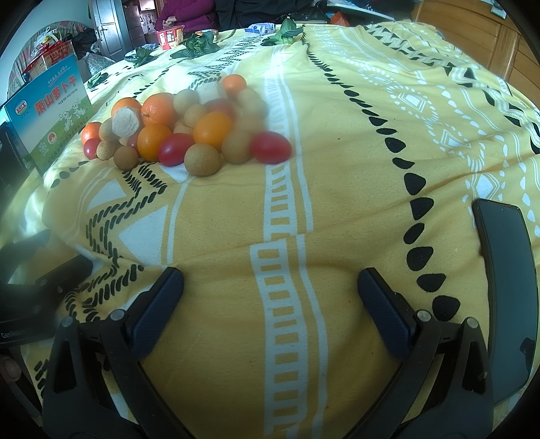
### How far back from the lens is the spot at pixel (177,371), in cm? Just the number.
6.7

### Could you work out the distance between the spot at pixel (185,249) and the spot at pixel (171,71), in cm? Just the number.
37.3

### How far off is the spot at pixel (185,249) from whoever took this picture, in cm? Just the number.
10.5

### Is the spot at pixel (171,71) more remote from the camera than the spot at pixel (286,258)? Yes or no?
yes

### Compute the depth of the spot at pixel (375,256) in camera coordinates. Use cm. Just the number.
9.3

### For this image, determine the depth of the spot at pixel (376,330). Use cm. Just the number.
7.3

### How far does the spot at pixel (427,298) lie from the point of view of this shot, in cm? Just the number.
7.1

